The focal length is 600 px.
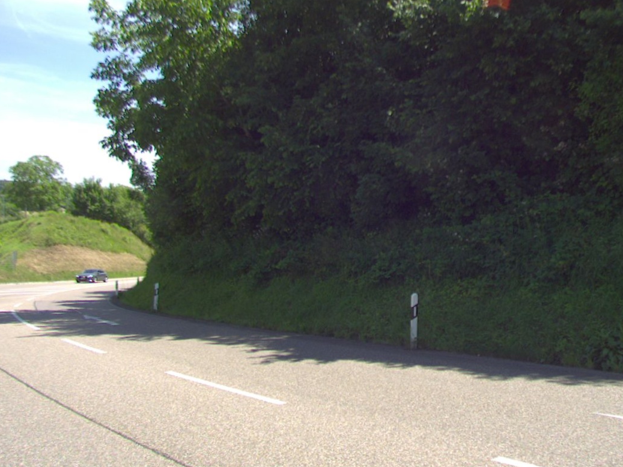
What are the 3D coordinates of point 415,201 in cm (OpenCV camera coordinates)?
(313, -94, 1776)

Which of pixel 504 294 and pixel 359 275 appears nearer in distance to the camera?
pixel 504 294

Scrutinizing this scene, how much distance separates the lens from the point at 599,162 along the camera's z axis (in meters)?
11.8

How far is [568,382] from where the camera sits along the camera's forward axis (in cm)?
883

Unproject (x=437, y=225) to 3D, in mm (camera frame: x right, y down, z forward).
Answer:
(3595, -213, 16782)

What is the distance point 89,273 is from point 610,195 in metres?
72.1

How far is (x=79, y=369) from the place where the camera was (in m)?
11.3

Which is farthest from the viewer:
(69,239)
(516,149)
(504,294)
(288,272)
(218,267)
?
(69,239)

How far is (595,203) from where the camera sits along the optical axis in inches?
492

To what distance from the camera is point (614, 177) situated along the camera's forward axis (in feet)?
37.6

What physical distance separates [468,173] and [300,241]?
837 centimetres

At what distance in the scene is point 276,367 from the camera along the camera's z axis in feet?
37.0

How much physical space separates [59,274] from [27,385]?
6349 centimetres

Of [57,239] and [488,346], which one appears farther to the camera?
[57,239]

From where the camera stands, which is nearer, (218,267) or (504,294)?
(504,294)

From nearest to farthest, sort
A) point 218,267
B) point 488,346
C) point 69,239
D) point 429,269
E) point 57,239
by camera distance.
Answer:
point 488,346
point 429,269
point 218,267
point 57,239
point 69,239

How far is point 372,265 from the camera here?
15.5 meters

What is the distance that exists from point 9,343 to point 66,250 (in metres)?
62.0

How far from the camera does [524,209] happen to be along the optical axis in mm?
13904

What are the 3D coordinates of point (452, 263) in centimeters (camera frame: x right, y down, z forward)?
(303, 62, 1260)

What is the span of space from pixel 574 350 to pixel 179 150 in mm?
16308

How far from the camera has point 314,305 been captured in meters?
16.4

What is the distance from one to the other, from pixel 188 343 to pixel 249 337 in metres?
1.71
